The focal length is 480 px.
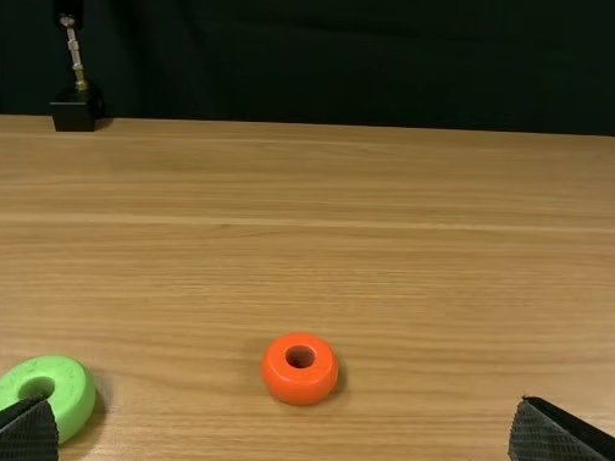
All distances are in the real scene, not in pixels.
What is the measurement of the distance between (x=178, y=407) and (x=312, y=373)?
3.04 inches

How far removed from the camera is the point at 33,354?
10.92 inches

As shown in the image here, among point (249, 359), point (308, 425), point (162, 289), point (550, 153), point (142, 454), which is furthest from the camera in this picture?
point (550, 153)

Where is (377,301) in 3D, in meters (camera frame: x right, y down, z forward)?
(0.050, 0.051, 0.341)

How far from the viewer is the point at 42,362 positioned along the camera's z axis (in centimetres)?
24.9

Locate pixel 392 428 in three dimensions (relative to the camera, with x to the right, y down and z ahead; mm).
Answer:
(46, 108, 256)

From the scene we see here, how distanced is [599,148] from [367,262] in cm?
41.3

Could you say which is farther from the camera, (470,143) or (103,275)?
(470,143)

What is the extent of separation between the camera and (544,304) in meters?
0.353

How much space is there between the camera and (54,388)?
240 mm

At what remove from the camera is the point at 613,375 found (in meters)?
0.301

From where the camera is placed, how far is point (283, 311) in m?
0.325

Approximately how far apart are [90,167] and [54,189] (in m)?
0.052

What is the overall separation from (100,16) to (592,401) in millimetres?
710

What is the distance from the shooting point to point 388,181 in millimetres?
498

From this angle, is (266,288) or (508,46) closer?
(266,288)

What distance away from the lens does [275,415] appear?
257 mm

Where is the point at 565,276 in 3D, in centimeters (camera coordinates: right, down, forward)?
(20.4, 3.7, 38.4)

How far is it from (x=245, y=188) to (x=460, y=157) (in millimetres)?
258

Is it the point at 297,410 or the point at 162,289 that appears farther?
the point at 162,289

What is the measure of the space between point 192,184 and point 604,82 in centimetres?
59.1

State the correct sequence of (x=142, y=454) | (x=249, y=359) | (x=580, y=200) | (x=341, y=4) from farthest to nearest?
1. (x=341, y=4)
2. (x=580, y=200)
3. (x=249, y=359)
4. (x=142, y=454)

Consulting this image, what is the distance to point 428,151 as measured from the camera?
567mm
